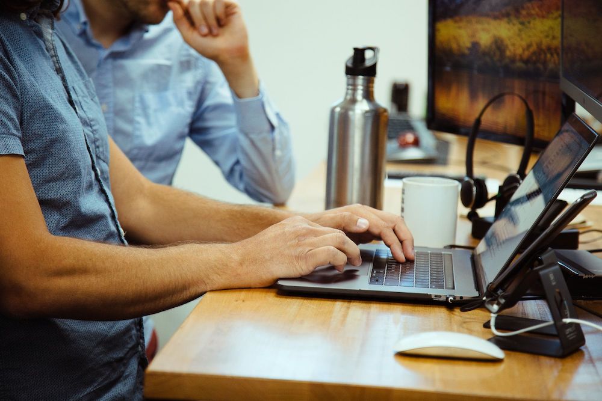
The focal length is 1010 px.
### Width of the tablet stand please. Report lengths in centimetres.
10 centimetres

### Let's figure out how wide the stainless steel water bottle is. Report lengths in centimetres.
8 centimetres

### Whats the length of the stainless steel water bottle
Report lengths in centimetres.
23 centimetres

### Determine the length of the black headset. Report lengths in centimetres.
20 centimetres

